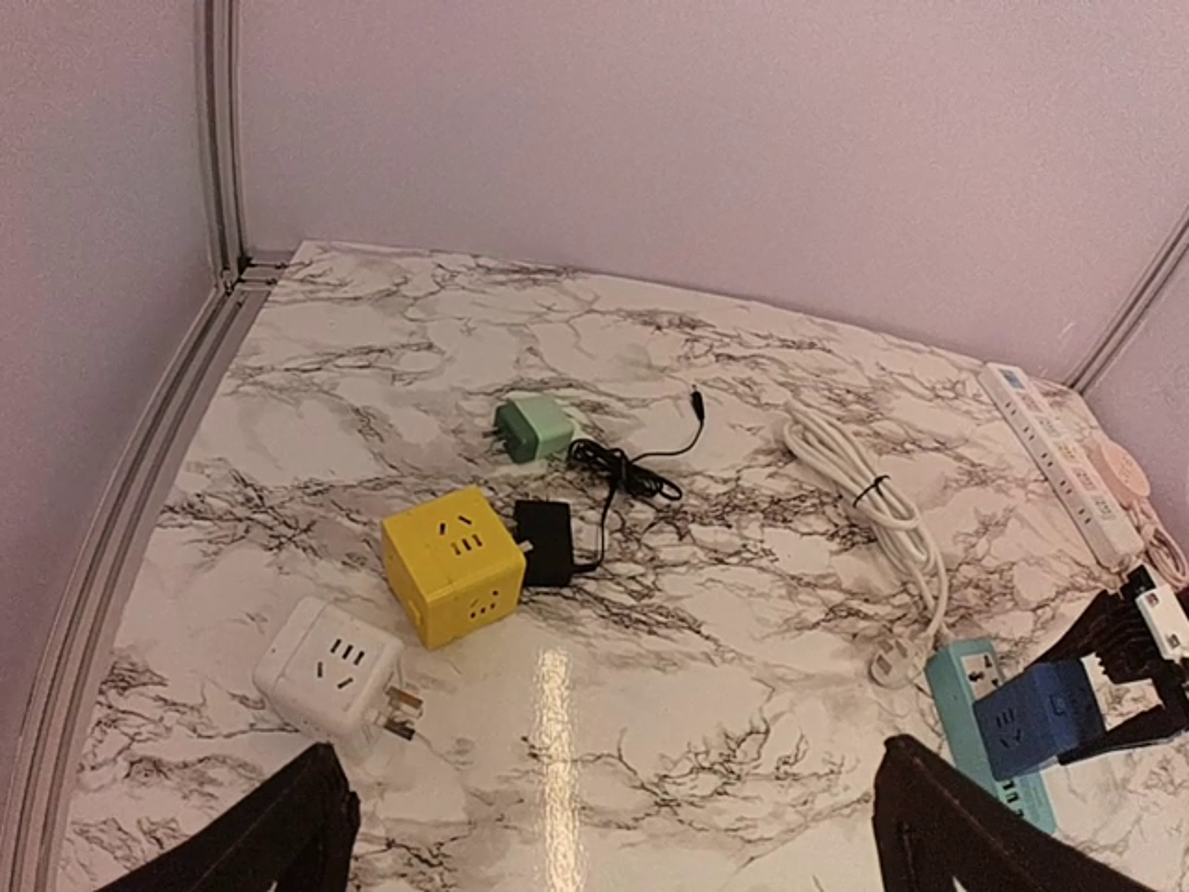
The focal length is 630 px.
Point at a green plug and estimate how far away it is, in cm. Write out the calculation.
Pixel: (534, 426)
Edges: (494, 436), (570, 417)
Apparent size = sqrt((570 - 494)^2 + (436 - 417)^2) = 78 px
Physical size: about 5.7 cm
Distance from the camera = focal length * physical size / apparent size = 630 * 5.7 / 78 = 46.0 cm
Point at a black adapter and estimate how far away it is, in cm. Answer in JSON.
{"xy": [545, 543], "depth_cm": 37.4}
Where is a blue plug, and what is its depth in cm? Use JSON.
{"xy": [1045, 716], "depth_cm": 30.1}
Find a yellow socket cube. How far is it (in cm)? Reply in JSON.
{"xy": [452, 564], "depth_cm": 31.1}
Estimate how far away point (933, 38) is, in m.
0.47
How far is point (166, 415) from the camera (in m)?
0.41
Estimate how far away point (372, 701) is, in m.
0.26
